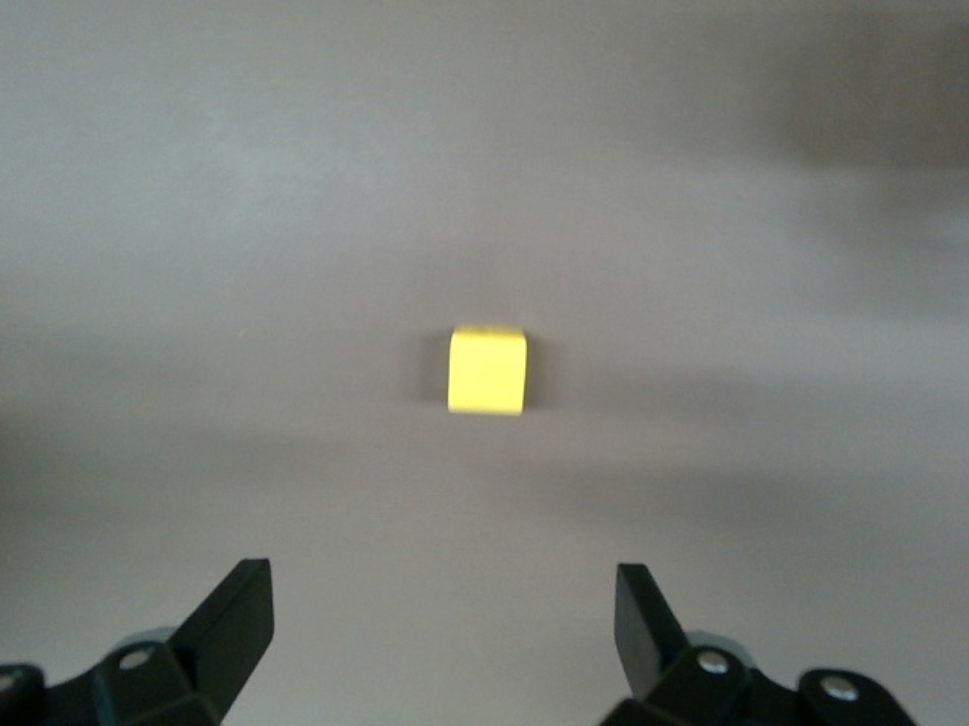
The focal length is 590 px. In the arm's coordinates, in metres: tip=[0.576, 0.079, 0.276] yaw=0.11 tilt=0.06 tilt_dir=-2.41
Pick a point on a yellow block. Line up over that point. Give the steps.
Yellow block: pixel (486, 377)
Where the gripper would land: (485, 403)
Gap right in the image ≈ 0.001 m
Gap up in the image ≈ 0.017 m
Image right, in the arm's axes = (cos(yaw), sin(yaw)) = (cos(0.11), sin(0.11)) = (0.994, 0.110)
Image up, in the arm's axes = (-sin(yaw), cos(yaw)) = (-0.110, 0.994)
Move = gap right × image right + gap up × image up = 0.001 × (0.994, 0.110) + 0.017 × (-0.110, 0.994) = (-0.001, 0.017) m
New position = tip + move = (0.576, 0.079) + (-0.001, 0.017) = (0.575, 0.096) m
Length of the move = √((-0.001)² + 0.017²) = 0.017 m
Lined up before moving (within 0.02 m)? 0.017 < 0.02, so yes
